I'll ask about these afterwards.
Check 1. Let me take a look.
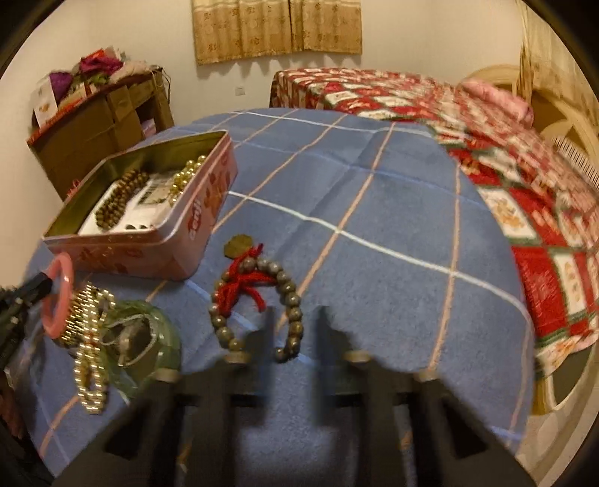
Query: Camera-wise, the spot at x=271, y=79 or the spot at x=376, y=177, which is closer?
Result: Looks like the spot at x=376, y=177.
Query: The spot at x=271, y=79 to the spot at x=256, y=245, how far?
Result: I get 223.4 centimetres.
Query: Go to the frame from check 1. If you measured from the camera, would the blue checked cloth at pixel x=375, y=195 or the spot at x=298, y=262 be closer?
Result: It looks like the spot at x=298, y=262 is nearer.
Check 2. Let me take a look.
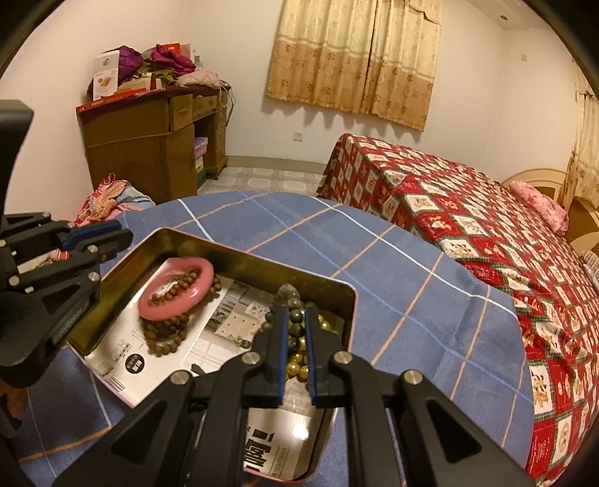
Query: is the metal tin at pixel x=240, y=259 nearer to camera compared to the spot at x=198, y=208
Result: Yep.
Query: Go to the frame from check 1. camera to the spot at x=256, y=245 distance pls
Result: Its depth is about 16.6 centimetres.
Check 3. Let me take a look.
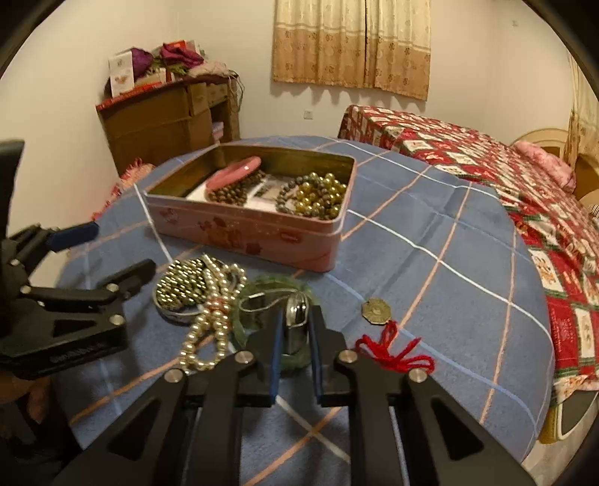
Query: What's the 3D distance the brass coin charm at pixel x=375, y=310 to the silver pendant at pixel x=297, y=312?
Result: They're about 7.2 centimetres apart.
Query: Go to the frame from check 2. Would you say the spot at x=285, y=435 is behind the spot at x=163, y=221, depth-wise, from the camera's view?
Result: Nope.
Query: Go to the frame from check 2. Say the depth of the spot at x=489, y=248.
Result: 34.3 centimetres from the camera.
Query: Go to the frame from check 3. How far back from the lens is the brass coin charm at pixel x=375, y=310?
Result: It's about 15.6 centimetres away.
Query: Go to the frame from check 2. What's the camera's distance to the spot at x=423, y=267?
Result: About 27.0 centimetres from the camera.
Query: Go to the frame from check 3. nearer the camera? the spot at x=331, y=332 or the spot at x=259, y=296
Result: That would be the spot at x=331, y=332.
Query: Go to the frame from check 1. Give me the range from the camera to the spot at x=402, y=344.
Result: Close to 10.8 centimetres.
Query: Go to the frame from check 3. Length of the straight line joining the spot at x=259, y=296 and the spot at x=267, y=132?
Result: About 230.5 centimetres, straight-line.
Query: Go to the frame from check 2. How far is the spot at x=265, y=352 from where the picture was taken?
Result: Maybe 7.7 centimetres.
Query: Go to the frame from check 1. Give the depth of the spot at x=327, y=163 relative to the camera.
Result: The camera is 22.9 centimetres from the spot at x=327, y=163.
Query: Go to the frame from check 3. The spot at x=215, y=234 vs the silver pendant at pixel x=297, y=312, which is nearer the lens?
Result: The silver pendant at pixel x=297, y=312 is nearer.
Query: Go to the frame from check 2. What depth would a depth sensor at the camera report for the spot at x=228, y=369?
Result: It's 6.5 centimetres away.
